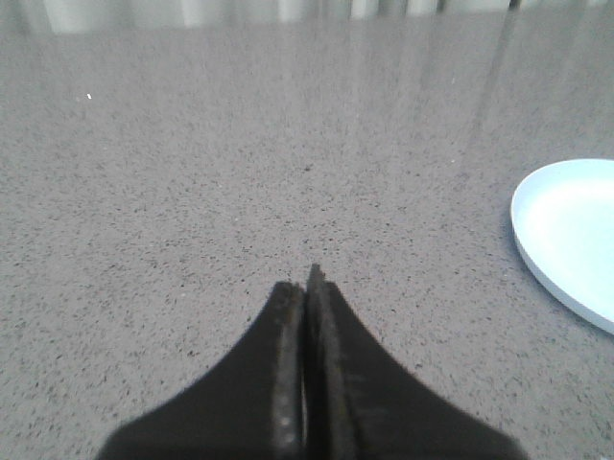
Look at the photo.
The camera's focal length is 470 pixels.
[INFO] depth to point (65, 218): 37.1 centimetres.
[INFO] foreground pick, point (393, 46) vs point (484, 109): Point (484, 109).
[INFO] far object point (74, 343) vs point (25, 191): Point (25, 191).
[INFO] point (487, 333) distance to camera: 29.6 centimetres.
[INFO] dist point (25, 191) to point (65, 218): 5.7 centimetres.
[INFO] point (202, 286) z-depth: 32.2 centimetres.
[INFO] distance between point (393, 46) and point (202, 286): 44.4 centimetres.
